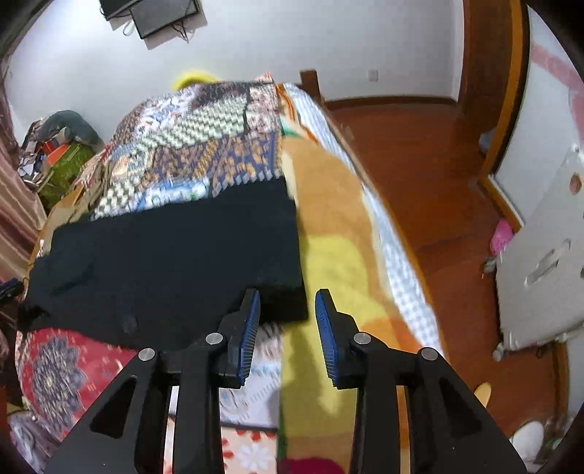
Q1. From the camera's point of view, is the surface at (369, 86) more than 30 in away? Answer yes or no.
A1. Yes

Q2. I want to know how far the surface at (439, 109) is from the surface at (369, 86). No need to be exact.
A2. Around 67 cm, point to point.

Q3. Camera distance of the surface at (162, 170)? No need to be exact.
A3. Roughly 35 cm.

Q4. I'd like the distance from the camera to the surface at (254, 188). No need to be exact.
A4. Maybe 26 cm.

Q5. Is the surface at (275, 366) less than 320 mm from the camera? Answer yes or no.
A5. Yes

